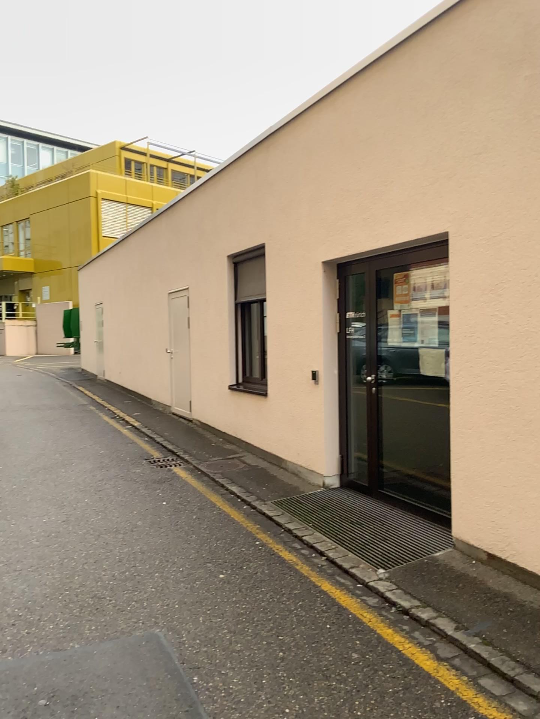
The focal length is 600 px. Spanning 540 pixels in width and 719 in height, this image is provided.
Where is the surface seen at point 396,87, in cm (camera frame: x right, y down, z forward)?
(99, -204, 461)

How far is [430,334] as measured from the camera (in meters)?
4.63

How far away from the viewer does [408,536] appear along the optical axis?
170 inches

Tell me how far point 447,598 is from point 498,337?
1.60 m

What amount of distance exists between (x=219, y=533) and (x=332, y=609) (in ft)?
4.64

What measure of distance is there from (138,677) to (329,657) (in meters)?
0.92

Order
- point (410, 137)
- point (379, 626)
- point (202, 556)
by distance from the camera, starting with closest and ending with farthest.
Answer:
point (379, 626), point (202, 556), point (410, 137)

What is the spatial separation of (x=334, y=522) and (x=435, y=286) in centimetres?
201

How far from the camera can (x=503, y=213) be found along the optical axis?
369 centimetres

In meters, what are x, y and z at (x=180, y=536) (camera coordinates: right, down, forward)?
(-0.67, 1.40, 4.52)

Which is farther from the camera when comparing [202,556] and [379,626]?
[202,556]

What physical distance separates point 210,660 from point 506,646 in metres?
1.46

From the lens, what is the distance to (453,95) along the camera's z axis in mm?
4059

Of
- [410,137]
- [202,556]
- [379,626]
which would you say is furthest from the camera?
[410,137]

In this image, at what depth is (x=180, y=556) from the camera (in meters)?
4.13

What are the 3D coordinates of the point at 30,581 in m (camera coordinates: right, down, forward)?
(-1.44, 1.39, 3.60)

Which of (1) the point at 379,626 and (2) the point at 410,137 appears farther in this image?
(2) the point at 410,137

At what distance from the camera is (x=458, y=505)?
13.2 feet

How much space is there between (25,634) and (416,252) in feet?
12.1

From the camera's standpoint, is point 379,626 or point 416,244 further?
point 416,244

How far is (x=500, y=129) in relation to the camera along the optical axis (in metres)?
3.69

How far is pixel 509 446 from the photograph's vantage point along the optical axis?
146 inches

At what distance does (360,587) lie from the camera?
365 cm
